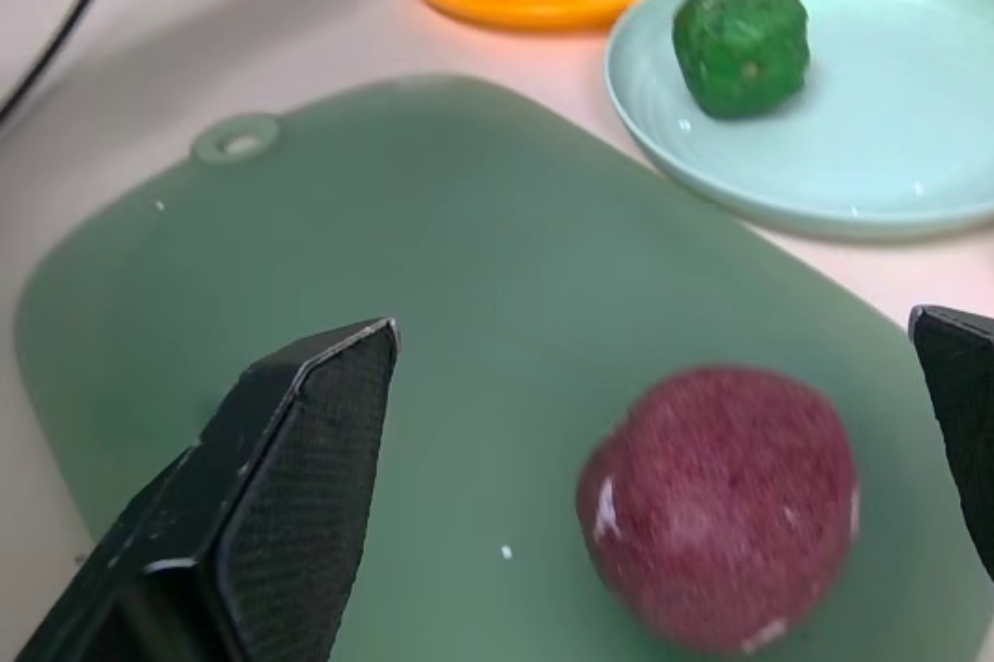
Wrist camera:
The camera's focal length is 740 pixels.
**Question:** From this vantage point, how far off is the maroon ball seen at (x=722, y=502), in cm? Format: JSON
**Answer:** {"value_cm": 14.2}

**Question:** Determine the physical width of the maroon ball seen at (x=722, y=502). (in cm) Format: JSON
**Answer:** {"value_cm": 5.9}

